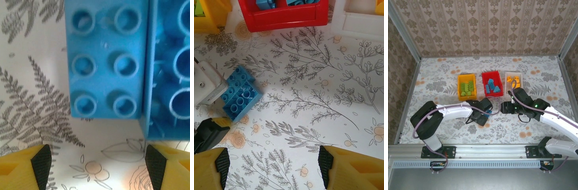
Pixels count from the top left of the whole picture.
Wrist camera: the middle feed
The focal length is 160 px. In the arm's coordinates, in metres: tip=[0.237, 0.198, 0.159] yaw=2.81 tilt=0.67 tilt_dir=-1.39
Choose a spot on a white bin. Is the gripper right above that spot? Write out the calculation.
White bin: at (370, 25)
Spot straight below the gripper: (308, 130)
Error right in the picture ≈ 0.083 m
Error up in the picture ≈ 0.124 m
Picture right, in the arm's axes = (cos(yaw), sin(yaw)) = (cos(2.81), sin(2.81)) = (-0.946, 0.326)
Picture up, in the arm's axes = (-sin(yaw), cos(yaw)) = (-0.326, -0.946)
Move = error right × picture right + error up × picture up = 0.083 × (-0.946, 0.326) + 0.124 × (-0.326, -0.946) = (-0.119, -0.090) m
New position = tip + move = (0.237, 0.198) + (-0.119, -0.090) = (0.118, 0.108) m
Distance to move = √((-0.119)² + (-0.090)²) = 0.149 m
Lined up (within 0.02 m)? 0.149 ≥ 0.02, so no
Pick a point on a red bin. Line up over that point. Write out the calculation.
Red bin: at (282, 18)
Spot straight below the gripper: (308, 130)
Error right in the picture ≈ -0.022 m
Error up in the picture ≈ 0.159 m
Picture right, in the arm's axes = (cos(yaw), sin(yaw)) = (cos(2.81), sin(2.81)) = (-0.946, 0.326)
Picture up, in the arm's axes = (-sin(yaw), cos(yaw)) = (-0.326, -0.946)
Move = error right × picture right + error up × picture up = -0.022 × (-0.946, 0.326) + 0.159 × (-0.326, -0.946) = (-0.031, -0.158) m
New position = tip + move = (0.237, 0.198) + (-0.031, -0.158) = (0.206, 0.040) m
Distance to move = √((-0.031)² + (-0.158)²) = 0.161 m
Lined up before the move (within 0.02 m)? 0.161 ≥ 0.02, so no
